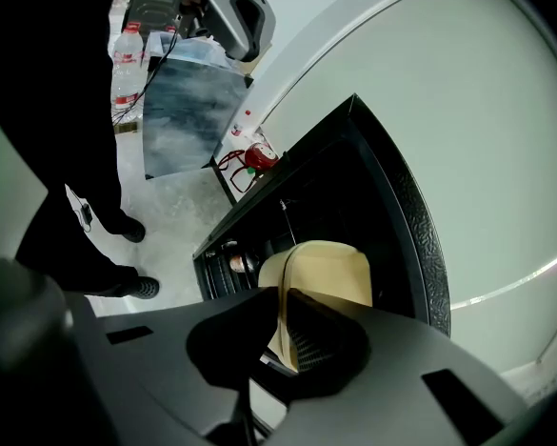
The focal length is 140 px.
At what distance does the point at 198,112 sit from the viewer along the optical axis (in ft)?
1.991

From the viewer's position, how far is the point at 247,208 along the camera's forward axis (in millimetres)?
273

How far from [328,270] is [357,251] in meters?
0.048

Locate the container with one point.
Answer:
(324, 279)

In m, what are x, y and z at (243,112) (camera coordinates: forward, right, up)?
(0.766, -0.228, 0.696)

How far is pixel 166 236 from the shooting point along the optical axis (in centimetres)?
80.0

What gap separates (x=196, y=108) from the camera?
0.570 metres

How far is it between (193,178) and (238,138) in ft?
1.599

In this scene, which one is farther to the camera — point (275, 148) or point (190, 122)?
point (275, 148)

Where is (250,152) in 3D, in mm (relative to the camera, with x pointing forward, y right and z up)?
(874, -182, 456)

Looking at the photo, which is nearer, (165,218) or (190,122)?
(190,122)

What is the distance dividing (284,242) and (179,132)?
2.772 feet

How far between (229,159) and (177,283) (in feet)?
2.862

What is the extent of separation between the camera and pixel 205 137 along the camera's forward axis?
82.0cm

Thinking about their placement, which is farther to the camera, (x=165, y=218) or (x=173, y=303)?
(x=165, y=218)

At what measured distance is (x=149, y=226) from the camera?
2.464 ft

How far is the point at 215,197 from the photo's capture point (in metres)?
1.124

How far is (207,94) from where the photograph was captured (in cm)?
52.9
